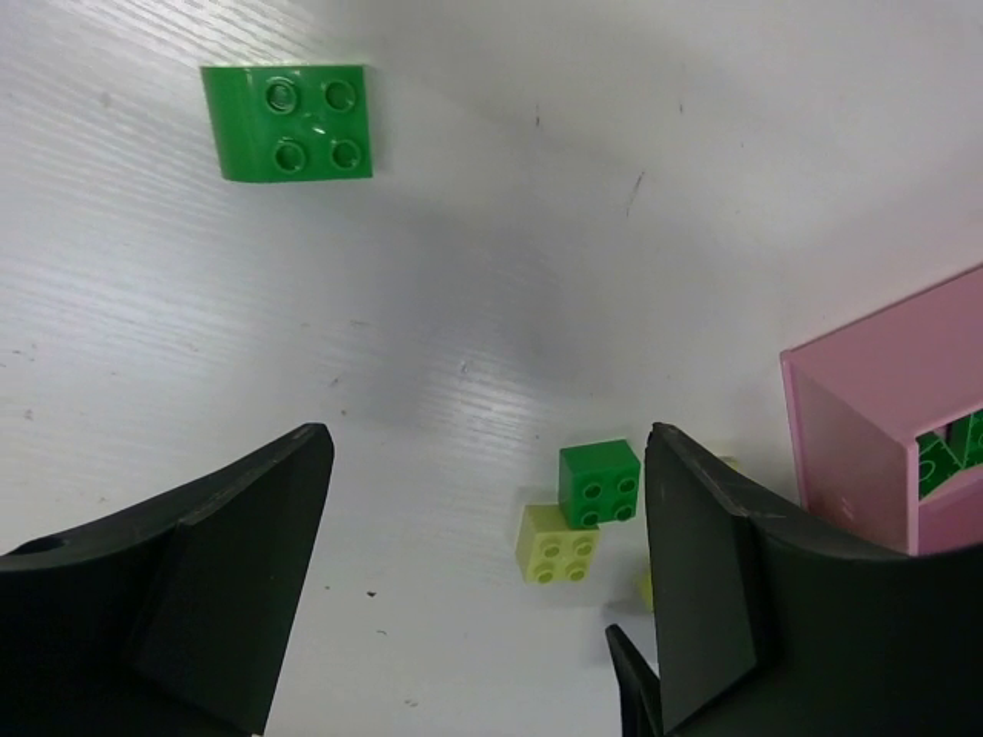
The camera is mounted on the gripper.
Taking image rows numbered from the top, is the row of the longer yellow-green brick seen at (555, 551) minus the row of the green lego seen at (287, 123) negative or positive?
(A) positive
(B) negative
A
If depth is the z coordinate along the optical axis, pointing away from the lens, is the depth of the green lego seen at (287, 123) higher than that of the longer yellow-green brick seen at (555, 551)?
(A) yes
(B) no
B
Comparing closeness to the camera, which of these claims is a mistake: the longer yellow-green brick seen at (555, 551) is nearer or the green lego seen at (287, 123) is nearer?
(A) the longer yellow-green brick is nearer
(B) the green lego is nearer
A
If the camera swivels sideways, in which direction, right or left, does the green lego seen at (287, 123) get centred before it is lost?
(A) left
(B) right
A
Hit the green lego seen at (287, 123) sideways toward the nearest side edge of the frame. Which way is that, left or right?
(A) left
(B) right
A
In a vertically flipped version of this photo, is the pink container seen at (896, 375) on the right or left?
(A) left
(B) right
B
